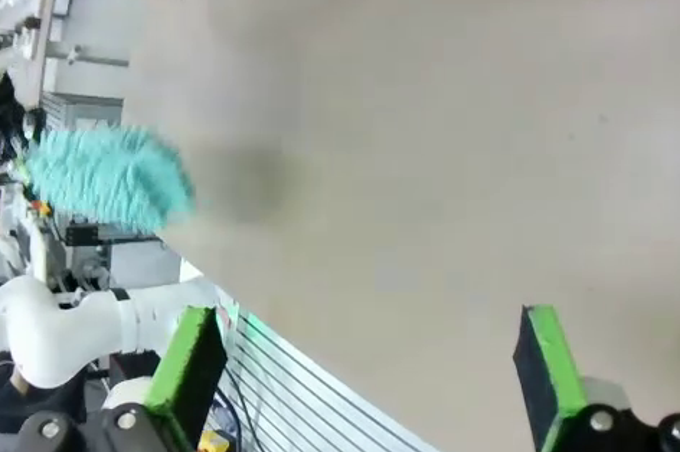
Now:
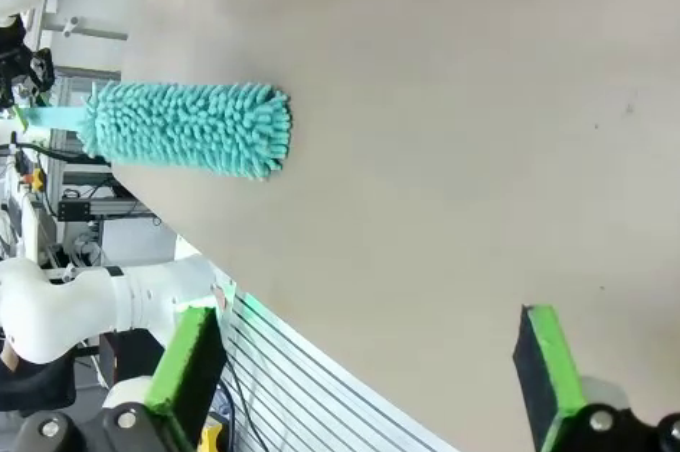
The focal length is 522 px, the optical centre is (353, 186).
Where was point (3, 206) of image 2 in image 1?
[12, 232]
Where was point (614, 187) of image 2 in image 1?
[589, 196]
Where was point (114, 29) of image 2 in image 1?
[116, 56]
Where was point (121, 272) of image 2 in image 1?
[127, 296]
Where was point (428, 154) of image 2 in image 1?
[412, 171]
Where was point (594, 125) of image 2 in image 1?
[568, 136]
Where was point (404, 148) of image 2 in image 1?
[389, 166]
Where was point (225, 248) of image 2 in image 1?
[225, 268]
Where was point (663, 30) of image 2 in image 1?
[631, 40]
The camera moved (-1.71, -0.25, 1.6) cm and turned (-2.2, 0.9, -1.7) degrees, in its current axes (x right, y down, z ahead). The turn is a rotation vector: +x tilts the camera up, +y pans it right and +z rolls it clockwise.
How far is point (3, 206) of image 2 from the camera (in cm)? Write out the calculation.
Match in image 1: (12, 232)
Lens distortion: too large to triangulate
Depth by eye ≈ 238.0 cm
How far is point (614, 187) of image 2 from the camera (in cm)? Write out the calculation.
Match in image 1: (589, 196)
Lens distortion: too large to triangulate
Depth by eye ≈ 30.9 cm
